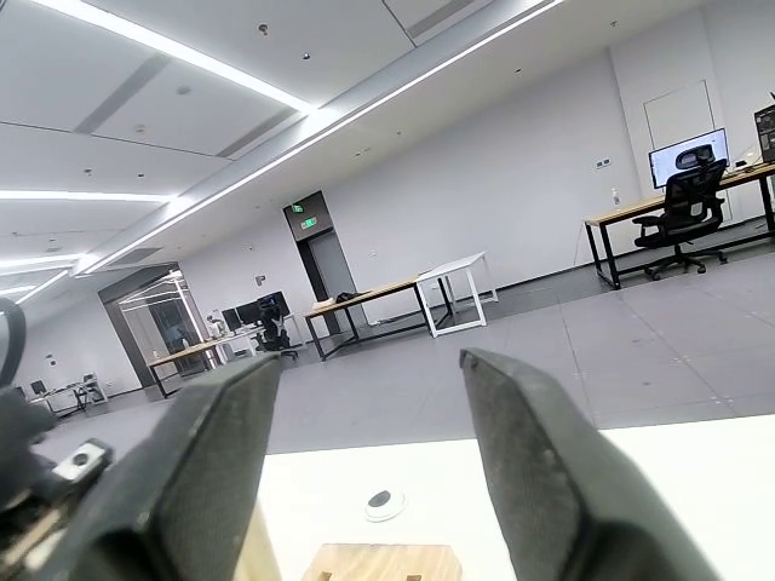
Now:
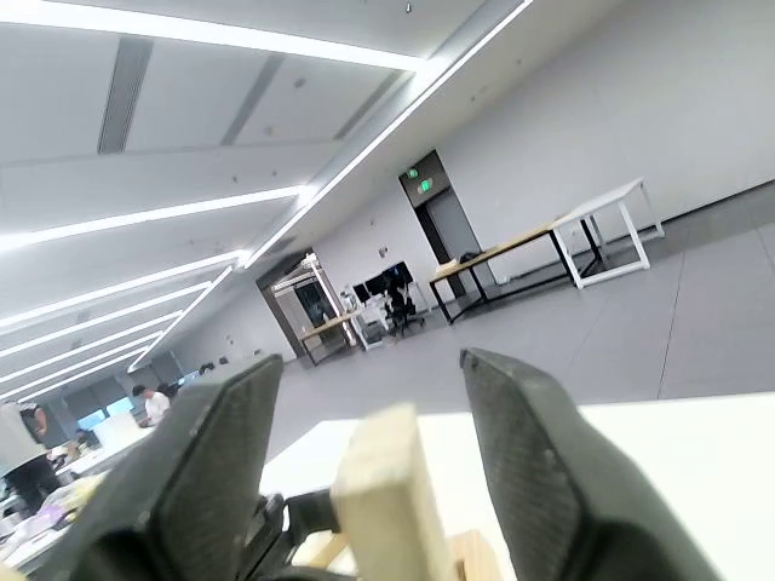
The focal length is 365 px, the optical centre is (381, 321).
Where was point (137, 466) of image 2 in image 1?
on the gripper
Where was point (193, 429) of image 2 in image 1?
on the gripper
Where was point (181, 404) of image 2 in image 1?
on the gripper
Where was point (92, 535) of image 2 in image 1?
on the gripper
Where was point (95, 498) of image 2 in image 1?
on the gripper
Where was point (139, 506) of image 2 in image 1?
on the gripper
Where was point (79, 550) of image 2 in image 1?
on the gripper
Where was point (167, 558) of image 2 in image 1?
on the gripper
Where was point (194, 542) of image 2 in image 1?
on the gripper
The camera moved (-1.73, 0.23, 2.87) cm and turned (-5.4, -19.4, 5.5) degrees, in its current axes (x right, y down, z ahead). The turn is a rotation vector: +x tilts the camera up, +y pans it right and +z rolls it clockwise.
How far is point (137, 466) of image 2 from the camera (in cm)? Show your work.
Match in image 1: it moves with the camera, so can't triangulate
Depth ≈ 5.9 cm
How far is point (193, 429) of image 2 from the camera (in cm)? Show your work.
Match in image 1: it moves with the camera, so can't triangulate
Depth ≈ 6.3 cm
